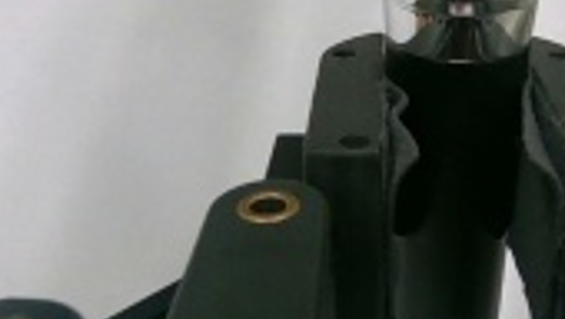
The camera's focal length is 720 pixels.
- the spot at pixel <390, 81> distance from viewpoint (metres): 0.09
- depth at the spot at pixel <201, 300> (metres): 0.07
- the spot at pixel <247, 300> z-depth (metres): 0.06
- closer to camera (the spot at pixel <247, 244> vs the spot at pixel <224, 78>): spot at pixel <247, 244>
- depth at the spot at pixel <373, 300> (metres): 0.08
- distance the spot at pixel <373, 300> to the spot at pixel <247, 244> (metres): 0.02
- direct distance the spot at pixel <201, 300>–the spot at pixel <1, 44> (metres): 0.17
